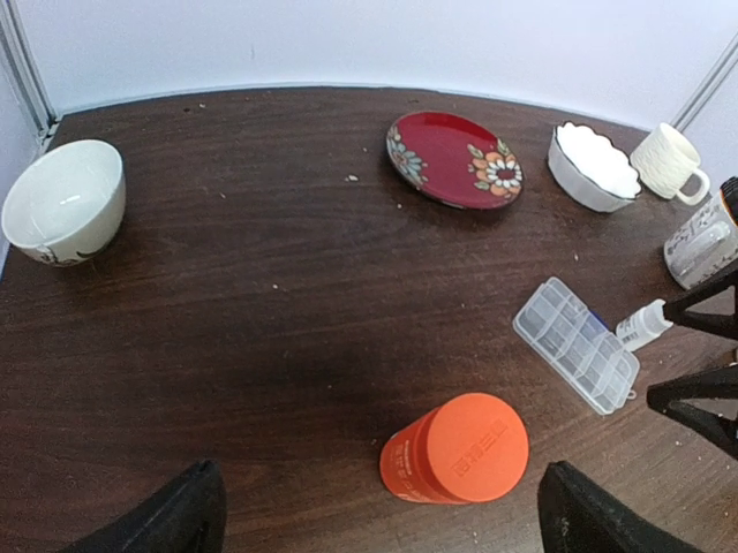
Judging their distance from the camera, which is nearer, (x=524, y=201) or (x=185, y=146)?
(x=185, y=146)

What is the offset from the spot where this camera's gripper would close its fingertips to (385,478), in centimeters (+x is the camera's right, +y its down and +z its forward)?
(0.3, 7.0, 13.7)

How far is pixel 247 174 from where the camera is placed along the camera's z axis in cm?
35.3

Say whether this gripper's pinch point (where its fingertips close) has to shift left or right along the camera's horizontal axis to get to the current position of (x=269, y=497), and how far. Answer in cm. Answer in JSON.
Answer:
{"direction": "left", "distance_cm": 7.3}

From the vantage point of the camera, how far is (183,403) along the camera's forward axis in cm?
24.1

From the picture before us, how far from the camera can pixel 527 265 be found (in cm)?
36.3

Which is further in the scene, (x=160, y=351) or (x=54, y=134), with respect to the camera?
(x=54, y=134)

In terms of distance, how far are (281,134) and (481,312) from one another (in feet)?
0.912

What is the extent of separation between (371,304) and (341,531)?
172mm

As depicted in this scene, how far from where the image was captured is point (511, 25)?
17.51 inches

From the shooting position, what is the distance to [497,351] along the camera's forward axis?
1.014ft

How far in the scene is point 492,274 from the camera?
349 mm

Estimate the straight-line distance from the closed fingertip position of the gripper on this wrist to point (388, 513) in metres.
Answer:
0.170

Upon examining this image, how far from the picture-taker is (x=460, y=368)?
296mm

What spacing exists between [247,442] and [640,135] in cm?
82.1

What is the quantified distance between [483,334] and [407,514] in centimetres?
15.7

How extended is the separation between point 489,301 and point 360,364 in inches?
5.11

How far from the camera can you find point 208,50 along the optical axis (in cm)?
39.2

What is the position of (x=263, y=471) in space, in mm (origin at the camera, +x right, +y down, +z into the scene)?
(-77, 122, 230)

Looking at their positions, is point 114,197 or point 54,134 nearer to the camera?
point 114,197

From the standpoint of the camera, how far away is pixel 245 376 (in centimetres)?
26.0

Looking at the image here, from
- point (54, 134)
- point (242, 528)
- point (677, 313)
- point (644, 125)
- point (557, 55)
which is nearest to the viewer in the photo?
point (242, 528)

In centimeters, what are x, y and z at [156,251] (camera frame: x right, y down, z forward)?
(-19.0, -3.1, 29.3)

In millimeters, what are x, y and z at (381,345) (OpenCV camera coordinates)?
(1, 43, 293)

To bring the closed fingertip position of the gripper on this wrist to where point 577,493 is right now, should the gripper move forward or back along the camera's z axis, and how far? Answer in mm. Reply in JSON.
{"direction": "back", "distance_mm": 19}

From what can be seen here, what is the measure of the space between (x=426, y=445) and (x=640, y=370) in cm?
29.9

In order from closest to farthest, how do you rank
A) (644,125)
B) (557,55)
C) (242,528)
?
(242,528), (557,55), (644,125)
